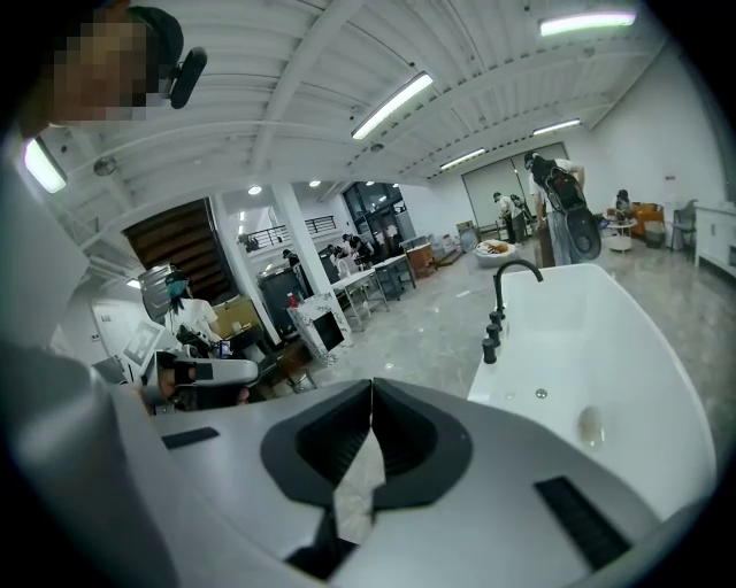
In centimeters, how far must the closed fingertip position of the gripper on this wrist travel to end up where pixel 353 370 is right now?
185.4

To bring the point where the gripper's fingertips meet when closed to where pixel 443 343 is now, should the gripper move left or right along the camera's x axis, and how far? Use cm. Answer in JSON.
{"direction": "right", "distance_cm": 73.1}

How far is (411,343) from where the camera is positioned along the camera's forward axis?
187.1cm

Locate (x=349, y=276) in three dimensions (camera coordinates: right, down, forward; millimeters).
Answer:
(-388, -327, 2999)

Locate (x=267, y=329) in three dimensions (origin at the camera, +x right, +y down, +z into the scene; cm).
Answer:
(-141.0, 46.4, 213.2)

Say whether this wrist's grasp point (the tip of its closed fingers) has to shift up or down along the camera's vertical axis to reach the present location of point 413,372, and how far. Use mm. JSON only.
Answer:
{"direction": "down", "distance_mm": 632}

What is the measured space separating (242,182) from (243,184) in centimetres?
4.7

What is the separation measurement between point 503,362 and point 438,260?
488.7cm

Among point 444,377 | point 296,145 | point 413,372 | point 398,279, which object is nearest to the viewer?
point 444,377

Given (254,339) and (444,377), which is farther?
(254,339)

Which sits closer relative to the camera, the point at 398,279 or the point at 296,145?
the point at 296,145

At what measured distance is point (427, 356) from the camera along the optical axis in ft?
5.115

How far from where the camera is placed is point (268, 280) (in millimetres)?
2284

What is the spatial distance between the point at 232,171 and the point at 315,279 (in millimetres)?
1928

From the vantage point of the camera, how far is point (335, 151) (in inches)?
94.56

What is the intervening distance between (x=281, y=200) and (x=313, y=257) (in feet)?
3.288

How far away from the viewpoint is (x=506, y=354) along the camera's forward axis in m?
0.539

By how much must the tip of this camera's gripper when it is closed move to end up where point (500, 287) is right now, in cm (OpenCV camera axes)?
(61.2, -8.7, 59.7)

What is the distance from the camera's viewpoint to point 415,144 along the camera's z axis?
2.884 m

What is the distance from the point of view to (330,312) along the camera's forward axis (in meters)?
2.093

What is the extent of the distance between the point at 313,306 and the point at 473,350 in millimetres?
1717

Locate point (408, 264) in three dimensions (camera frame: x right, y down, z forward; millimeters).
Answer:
(830, -669, 3758)

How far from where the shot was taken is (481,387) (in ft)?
1.534

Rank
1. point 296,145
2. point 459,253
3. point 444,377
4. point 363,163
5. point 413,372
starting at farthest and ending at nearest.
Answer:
point 459,253
point 363,163
point 296,145
point 413,372
point 444,377

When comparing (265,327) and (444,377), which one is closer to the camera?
(444,377)

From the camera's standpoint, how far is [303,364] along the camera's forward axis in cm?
225.3

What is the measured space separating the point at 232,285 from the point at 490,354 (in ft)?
13.732
